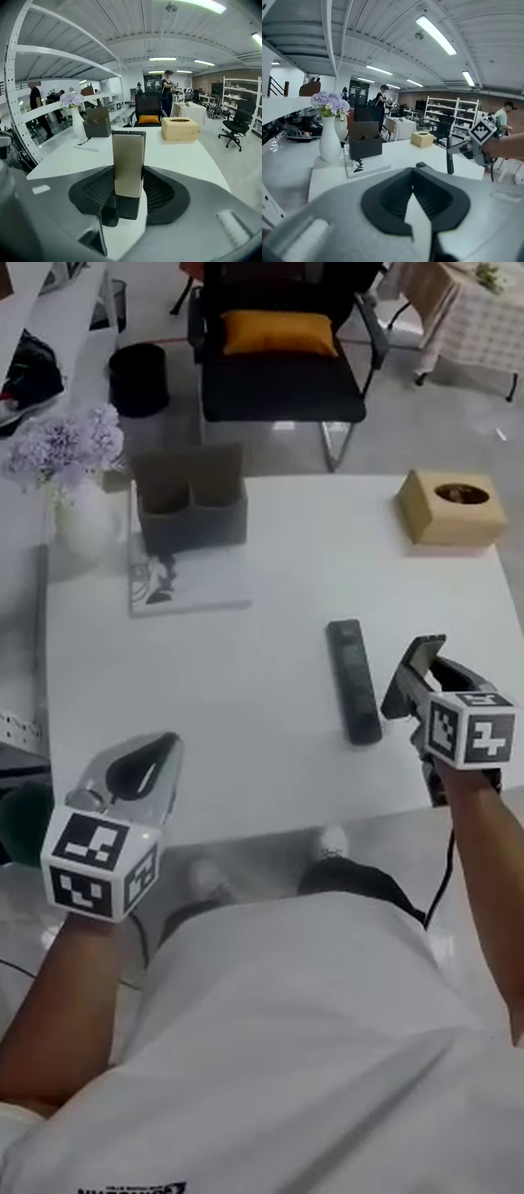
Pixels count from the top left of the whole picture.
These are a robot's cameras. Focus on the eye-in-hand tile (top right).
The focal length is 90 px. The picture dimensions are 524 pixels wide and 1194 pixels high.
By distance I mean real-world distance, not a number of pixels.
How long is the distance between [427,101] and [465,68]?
107.90 inches

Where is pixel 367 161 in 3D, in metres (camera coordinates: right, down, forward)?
(-0.124, 0.144, 0.415)

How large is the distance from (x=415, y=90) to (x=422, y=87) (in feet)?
1.74

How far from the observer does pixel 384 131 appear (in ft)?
9.37

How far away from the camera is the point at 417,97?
17.194ft

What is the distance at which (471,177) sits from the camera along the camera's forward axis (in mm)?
323

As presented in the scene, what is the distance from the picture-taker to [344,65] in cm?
381.2

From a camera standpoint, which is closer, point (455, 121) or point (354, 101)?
point (455, 121)

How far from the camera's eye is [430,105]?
4.65 m

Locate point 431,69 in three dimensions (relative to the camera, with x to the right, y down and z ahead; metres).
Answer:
(1.565, -2.621, 3.076)

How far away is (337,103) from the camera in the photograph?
307mm

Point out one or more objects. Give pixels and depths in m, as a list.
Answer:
- remote (449, 160): 0.318 m

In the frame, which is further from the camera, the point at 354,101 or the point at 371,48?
the point at 354,101

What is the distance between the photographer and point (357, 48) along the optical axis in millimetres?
2364

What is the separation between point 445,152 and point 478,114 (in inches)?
160.11

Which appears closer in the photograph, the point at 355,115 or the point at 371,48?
the point at 355,115

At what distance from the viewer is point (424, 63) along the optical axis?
2735 mm

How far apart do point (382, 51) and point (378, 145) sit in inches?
136.21
